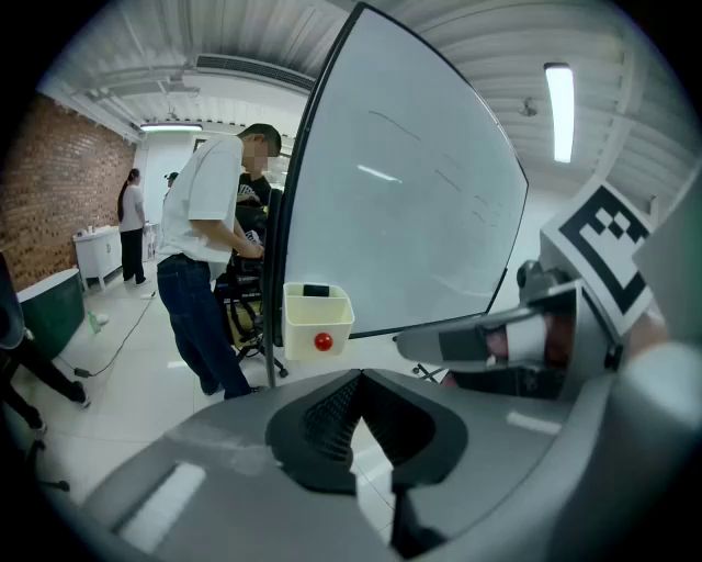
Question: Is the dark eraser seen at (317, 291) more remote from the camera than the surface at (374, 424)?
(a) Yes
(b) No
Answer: a

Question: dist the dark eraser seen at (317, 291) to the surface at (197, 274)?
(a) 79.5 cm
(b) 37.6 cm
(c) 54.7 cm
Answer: c

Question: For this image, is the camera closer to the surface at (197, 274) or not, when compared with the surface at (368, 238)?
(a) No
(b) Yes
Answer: a

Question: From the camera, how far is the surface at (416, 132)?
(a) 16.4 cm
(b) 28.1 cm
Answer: b

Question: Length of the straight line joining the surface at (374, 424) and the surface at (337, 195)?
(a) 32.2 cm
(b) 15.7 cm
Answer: a

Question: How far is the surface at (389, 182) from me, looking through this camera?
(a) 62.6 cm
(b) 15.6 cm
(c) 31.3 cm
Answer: c

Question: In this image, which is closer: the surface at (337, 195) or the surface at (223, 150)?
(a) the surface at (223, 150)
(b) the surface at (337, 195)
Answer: b

